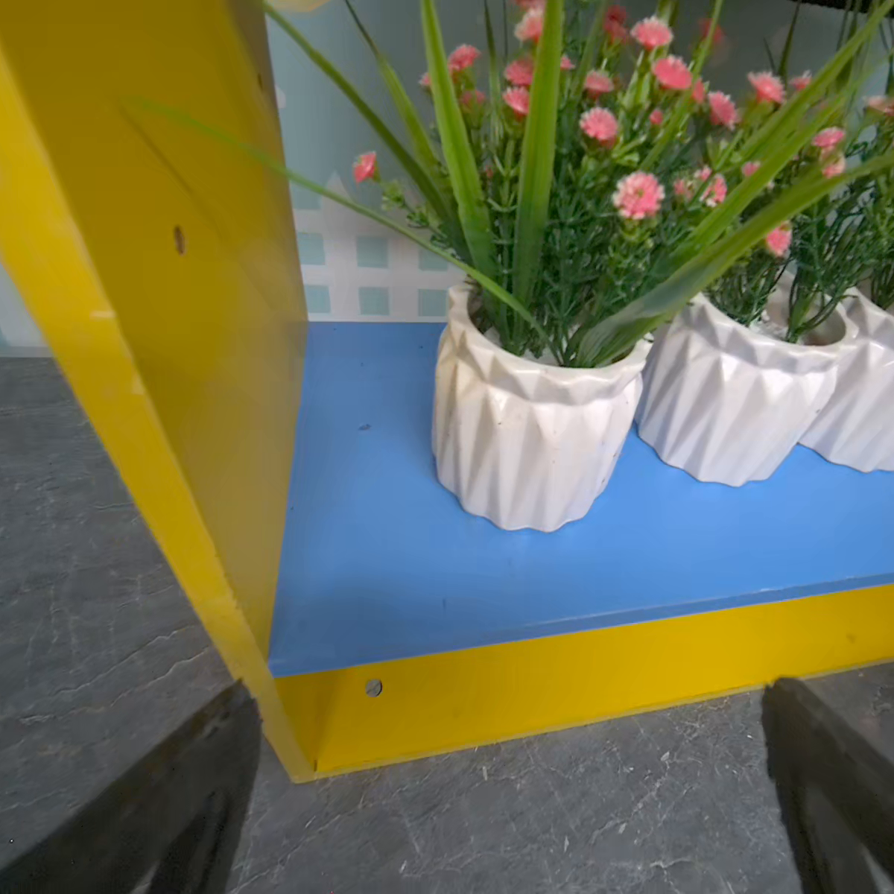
the white ribbed pot at x=527, y=423 sideways distance from gripper = 0.8 centimeters right.
the white ribbed pot at x=527, y=423 depth estimate = 18.9 centimeters.
